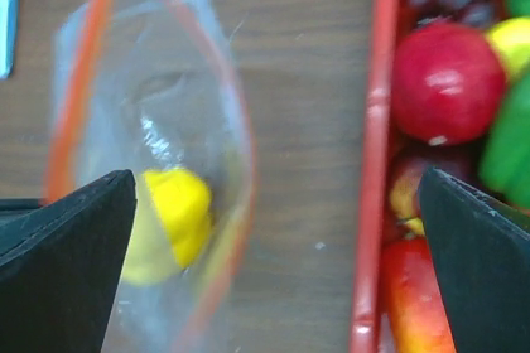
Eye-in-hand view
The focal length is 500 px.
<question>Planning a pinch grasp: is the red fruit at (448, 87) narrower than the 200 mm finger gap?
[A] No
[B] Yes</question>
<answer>[B] Yes</answer>
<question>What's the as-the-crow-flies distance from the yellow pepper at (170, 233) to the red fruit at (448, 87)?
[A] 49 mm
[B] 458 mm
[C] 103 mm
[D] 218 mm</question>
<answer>[D] 218 mm</answer>
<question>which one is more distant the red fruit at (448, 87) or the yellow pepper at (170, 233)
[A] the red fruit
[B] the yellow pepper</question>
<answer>[B] the yellow pepper</answer>
